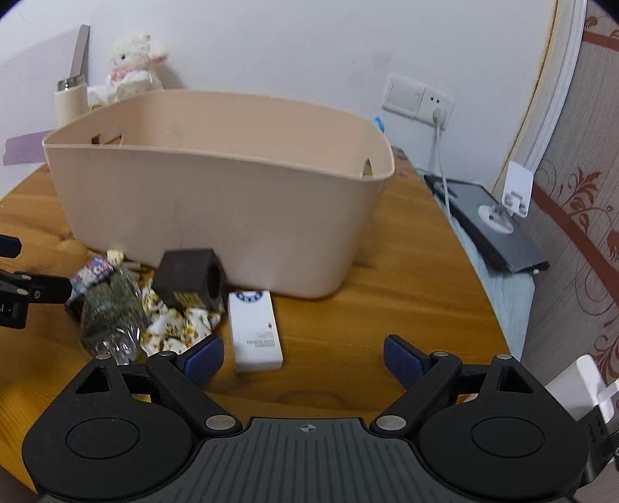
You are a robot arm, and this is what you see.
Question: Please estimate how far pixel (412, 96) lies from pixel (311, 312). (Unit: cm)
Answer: 61.4cm

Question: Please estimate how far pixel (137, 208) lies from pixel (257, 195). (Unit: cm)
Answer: 9.2cm

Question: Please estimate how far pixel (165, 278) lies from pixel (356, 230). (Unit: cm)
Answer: 13.4cm

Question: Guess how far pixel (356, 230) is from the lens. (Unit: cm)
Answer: 19.1cm

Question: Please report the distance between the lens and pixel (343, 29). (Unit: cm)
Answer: 46.8cm

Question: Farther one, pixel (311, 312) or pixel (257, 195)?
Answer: pixel (311, 312)

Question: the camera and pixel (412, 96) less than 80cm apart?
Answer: yes

